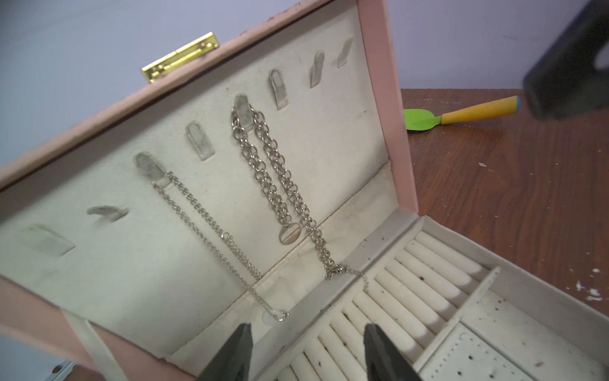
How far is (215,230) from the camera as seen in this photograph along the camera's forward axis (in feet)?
0.481

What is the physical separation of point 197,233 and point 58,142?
74 mm

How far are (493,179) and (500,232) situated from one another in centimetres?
8.0

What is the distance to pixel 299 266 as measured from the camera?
0.208m

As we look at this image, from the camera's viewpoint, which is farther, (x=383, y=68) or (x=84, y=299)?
(x=383, y=68)

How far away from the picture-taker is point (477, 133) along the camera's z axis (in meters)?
0.349

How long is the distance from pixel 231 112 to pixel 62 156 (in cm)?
8.1

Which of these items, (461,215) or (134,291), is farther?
(461,215)

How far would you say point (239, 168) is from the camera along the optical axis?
147 millimetres

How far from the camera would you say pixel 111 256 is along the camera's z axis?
116 mm

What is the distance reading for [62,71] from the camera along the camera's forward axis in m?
0.246

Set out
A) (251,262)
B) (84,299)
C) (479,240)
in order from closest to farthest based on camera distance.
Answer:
1. (84,299)
2. (251,262)
3. (479,240)

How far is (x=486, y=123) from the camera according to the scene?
14.05 inches

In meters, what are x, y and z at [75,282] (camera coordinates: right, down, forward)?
(-0.120, 0.039, 0.110)

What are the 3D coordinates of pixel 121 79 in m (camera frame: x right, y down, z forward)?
(-0.246, -0.153, 0.284)

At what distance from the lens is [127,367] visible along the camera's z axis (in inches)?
5.05

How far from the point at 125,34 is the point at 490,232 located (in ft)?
1.651

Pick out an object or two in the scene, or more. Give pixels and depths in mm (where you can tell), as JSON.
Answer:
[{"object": "hook", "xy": [241, 108], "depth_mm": 139}, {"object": "ring rolls", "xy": [411, 289]}]
